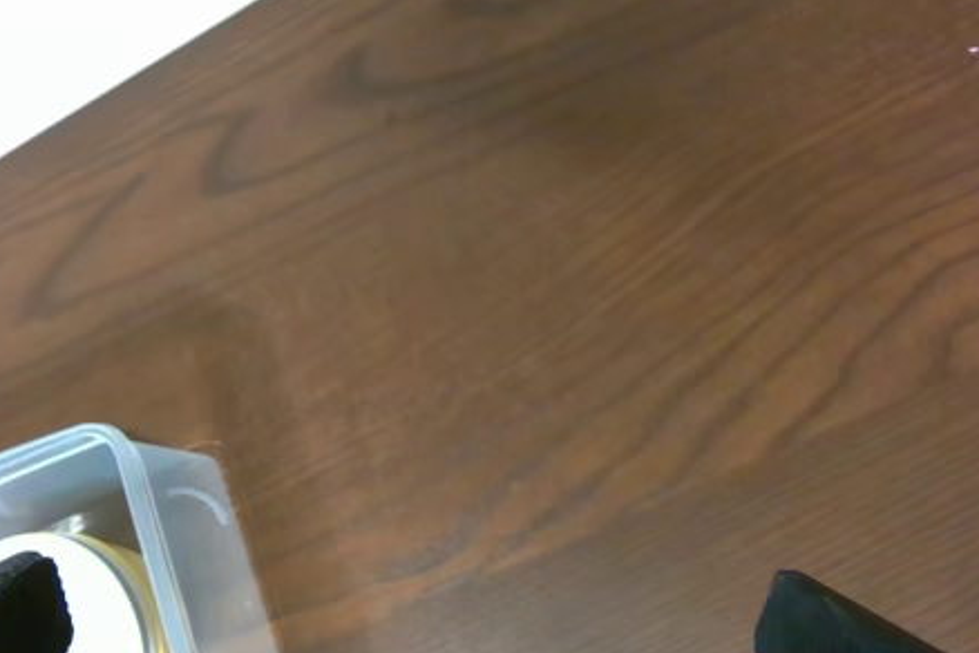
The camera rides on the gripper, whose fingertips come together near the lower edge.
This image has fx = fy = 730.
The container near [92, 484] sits 309mm from the gripper's fingertips.
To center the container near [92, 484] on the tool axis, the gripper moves 156mm left and 137mm down.
